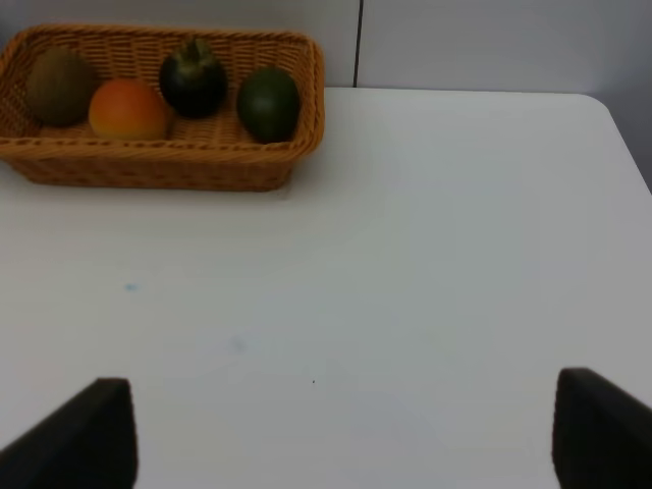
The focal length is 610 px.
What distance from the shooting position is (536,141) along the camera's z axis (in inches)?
24.70

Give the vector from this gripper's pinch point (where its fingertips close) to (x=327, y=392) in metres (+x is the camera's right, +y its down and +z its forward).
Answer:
(-0.003, 0.068, 0.303)

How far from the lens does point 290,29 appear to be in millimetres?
631

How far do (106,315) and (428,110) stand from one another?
39.2 centimetres

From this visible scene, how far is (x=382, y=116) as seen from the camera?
2.133ft

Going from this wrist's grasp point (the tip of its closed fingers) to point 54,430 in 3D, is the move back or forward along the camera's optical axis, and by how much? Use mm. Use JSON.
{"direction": "back", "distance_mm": 22}

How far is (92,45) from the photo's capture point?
0.605 metres

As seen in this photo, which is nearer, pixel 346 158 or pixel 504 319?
pixel 504 319

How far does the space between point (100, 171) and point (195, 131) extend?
10.2cm

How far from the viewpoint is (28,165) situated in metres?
0.514

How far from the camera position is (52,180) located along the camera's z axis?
1.779ft

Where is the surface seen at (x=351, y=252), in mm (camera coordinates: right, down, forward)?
(23, 3, 515)

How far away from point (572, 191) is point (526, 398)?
236mm

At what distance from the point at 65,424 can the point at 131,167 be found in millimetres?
443

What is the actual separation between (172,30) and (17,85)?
0.495ft

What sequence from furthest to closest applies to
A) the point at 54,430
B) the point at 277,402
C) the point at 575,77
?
the point at 575,77, the point at 277,402, the point at 54,430

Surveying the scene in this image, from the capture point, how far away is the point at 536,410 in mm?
419

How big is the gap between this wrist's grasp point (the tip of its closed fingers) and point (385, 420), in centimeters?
30.4

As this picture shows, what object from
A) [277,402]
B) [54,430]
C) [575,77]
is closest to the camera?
[54,430]

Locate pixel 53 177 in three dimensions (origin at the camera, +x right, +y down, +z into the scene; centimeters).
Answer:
(-23.5, -6.2, 53.8)

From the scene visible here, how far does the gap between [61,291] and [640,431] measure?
0.457 m

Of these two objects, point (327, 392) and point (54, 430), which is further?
point (327, 392)

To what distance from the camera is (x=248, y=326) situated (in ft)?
1.506

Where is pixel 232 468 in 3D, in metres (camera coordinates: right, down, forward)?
(-0.057, 0.137, 0.386)

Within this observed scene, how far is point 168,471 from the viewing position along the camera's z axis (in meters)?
0.383

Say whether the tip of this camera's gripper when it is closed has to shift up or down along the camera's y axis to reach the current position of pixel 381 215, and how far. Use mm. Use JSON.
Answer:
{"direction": "up", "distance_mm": 60}

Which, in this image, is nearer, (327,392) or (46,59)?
(327,392)
